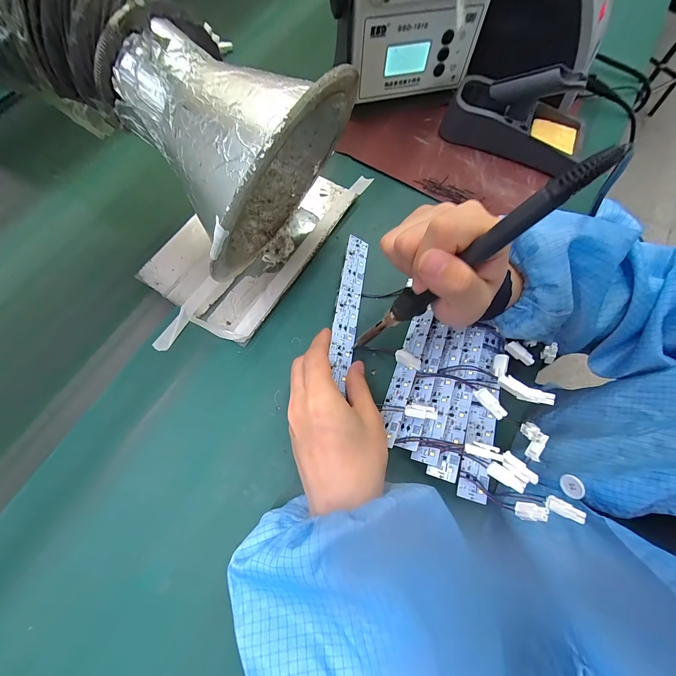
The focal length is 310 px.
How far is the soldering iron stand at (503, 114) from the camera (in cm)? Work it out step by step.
Opposite edges: (439, 135), (584, 80)
Real size across the line of sight: about 18.7 cm
Apparent size = sqrt((584 - 439)^2 + (135 - 80)^2) = 155 px
Distance from the camera = focal length * real size / apparent size = 310 * 18.7 / 155 = 37.4 cm
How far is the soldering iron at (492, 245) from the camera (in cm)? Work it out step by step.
Opposite edges: (355, 345), (618, 145)
Real size across the line of sight: about 21.9 cm
Apparent size = sqrt((618 - 355)^2 + (345 - 145)^2) = 330 px
Distance from the camera = focal length * real size / apparent size = 310 * 21.9 / 330 = 20.6 cm
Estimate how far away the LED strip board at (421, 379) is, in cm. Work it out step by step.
Opposite edges: (446, 327), (408, 449)
Real size across the line of sight: about 11.5 cm
Apparent size = sqrt((446 - 408)^2 + (449 - 327)^2) = 128 px
Distance from the camera = focal length * real size / apparent size = 310 * 11.5 / 128 = 27.9 cm
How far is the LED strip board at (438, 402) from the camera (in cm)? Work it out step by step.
Opposite edges: (464, 330), (424, 464)
Real size across the line of sight: about 12.6 cm
Apparent size = sqrt((464 - 424)^2 + (464 - 330)^2) = 140 px
Distance from the camera = focal length * real size / apparent size = 310 * 12.6 / 140 = 27.9 cm
